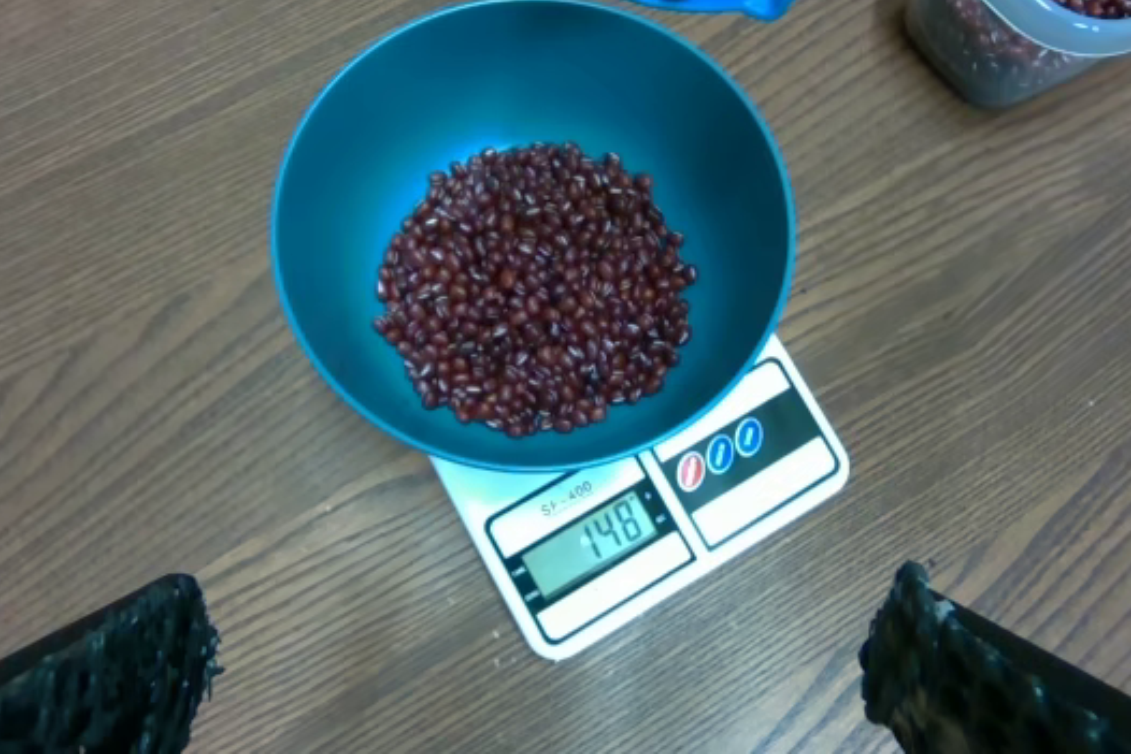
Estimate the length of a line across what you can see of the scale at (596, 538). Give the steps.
Physical size ≈ 15.1 cm
Edges: (487, 564), (809, 394)
Size in pixels = √((809 - 487)² + (564 - 394)²) = 364 px
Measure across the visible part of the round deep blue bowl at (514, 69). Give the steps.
Physical size ≈ 16.6 cm
Edges: (274, 234), (794, 234)
Size in pixels = 794 - 274 = 520 px
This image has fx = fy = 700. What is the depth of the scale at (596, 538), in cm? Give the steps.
Depth = focal length · physical size / size in pixels = 700 · 15.1 / 364 = 29.0 cm
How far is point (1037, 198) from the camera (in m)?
0.346
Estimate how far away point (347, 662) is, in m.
0.280
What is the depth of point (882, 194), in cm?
34.4
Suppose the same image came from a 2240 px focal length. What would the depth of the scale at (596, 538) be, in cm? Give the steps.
Depth = focal length · physical size / size in pixels = 2240 · 15.1 / 364 = 92.9 cm
